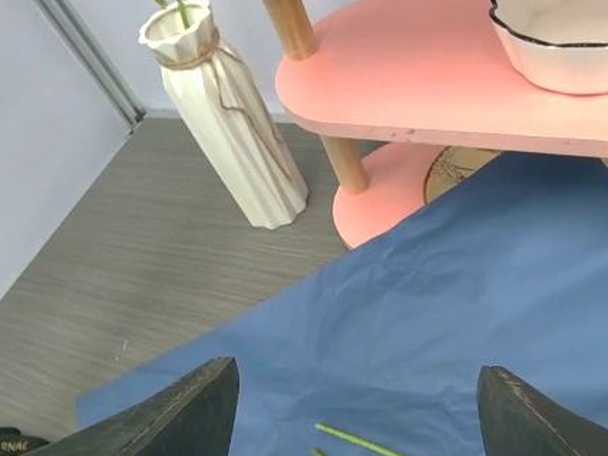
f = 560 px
**If you cut the picture in two and binned the half without the cream ribbed vase, which half, left or right, did you bin?**
right

**Should a planner that only sees the left half of the picture be able to grasp the cream ribbed vase?**
yes

